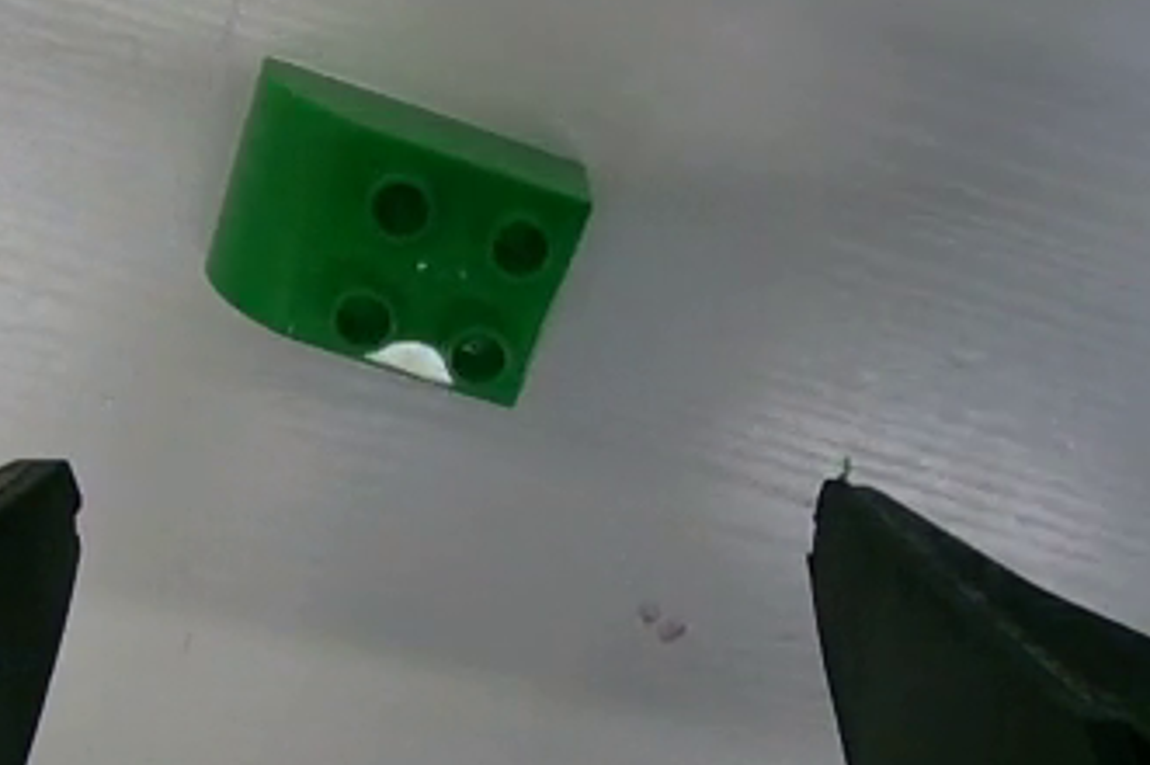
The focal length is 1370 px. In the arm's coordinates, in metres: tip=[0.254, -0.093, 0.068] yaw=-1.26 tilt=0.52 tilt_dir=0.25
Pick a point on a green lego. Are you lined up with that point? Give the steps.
Green lego: at (394, 234)
Where the gripper would land: (437, 374)
Gap right in the picture ~ -0.005 m
Gap up in the picture ~ 0.021 m
Picture right, in the arm's axes = (cos(yaw), sin(yaw)) = (cos(-1.26), sin(-1.26)) = (0.306, -0.952)
Picture up, in the arm's axes = (-sin(yaw), cos(yaw)) = (0.952, 0.306)
Move = gap right * picture right + gap up * picture up = -0.005 * (0.306, -0.952) + 0.021 * (0.952, 0.306) = (0.018, 0.011) m
Goal = tip + move = (0.254, -0.093) + (0.018, 0.011) = (0.272, -0.082) m
Distance to move = sqrt(0.018**2 + 0.011**2) = 0.021 m
Lined up (within 0.02 m)? 0.021 >= 0.02, so no
